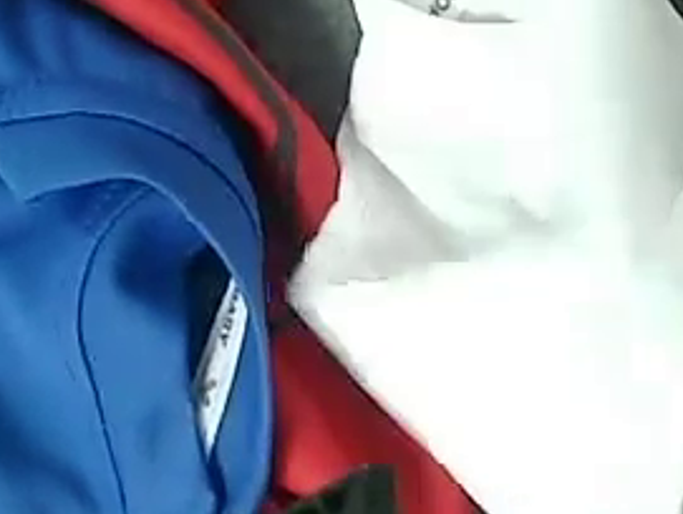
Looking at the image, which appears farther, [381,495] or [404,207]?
[404,207]

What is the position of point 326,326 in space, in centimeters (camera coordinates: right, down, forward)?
(-0.3, 1.4, 22.8)

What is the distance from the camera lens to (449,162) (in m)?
0.226

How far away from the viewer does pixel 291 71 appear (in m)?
0.266

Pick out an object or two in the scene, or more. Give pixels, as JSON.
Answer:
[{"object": "white shirt", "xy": [646, 331]}]

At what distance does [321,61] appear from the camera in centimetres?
26.3

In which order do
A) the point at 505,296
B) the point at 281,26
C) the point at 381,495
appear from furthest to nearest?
the point at 281,26 → the point at 505,296 → the point at 381,495

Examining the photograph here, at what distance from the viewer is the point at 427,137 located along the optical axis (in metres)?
0.228

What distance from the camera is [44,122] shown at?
8.78 inches

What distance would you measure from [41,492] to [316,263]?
2.77 inches

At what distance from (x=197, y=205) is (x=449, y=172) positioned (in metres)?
0.050

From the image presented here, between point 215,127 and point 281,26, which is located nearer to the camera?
point 215,127

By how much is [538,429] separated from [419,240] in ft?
0.144

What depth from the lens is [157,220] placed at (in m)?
0.226

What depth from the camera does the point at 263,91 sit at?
0.232m

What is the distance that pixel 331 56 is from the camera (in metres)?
0.262

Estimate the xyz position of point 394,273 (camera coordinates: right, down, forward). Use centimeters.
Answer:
(1.0, 0.3, 22.3)

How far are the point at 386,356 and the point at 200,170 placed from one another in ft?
0.167
